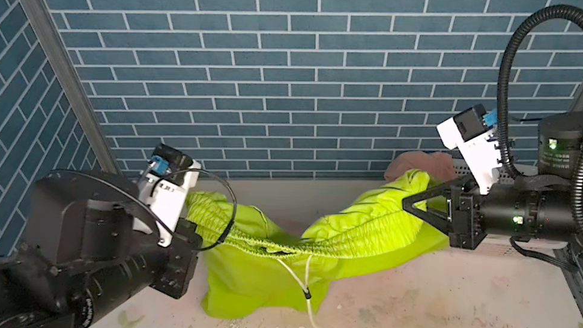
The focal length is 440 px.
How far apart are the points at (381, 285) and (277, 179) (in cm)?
46.2
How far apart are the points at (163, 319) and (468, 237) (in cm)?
73.6
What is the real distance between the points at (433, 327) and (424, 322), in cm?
2.1
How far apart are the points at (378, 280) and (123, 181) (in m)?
0.767
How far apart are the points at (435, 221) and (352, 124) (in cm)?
64.9
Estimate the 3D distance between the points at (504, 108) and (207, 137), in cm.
87.5
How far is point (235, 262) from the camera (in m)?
0.684
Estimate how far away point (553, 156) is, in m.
0.408
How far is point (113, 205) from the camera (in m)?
0.328
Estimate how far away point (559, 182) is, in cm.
41.5
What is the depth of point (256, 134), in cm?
116.8
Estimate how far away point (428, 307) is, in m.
0.998
